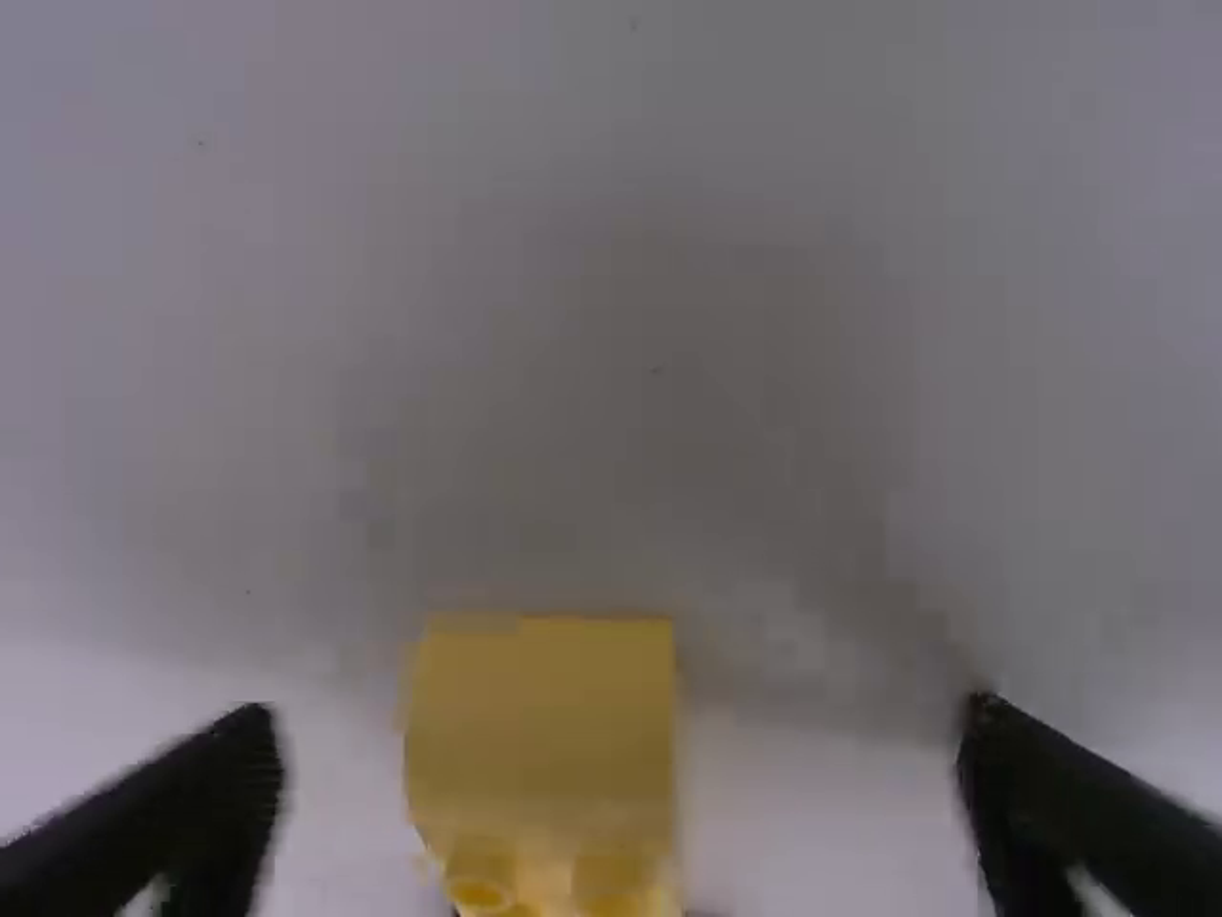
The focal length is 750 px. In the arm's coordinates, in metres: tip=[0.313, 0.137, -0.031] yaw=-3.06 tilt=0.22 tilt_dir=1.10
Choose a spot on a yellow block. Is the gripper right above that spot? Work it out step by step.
Yellow block: pixel (547, 747)
Where the gripper would land: (618, 742)
Error right in the picture: about -0.007 m
Error up in the picture: about 0.007 m
Picture right, in the arm's axes = (cos(yaw), sin(yaw)) = (cos(-3.06), sin(-3.06)) = (-0.997, -0.082)
Picture up, in the arm's axes = (-sin(yaw), cos(yaw)) = (0.082, -0.997)
Move = error right * picture right + error up * picture up = -0.007 * (-0.997, -0.082) + 0.007 * (0.082, -0.997) = (0.008, -0.006) m
Target = tip + move = (0.313, 0.137) + (0.008, -0.006) = (0.321, 0.131) m
Distance to move = sqrt(0.008^2 + (-0.006)^2) = 0.010 m
Lined up (within 0.02 m)? 0.010 < 0.02, so yes
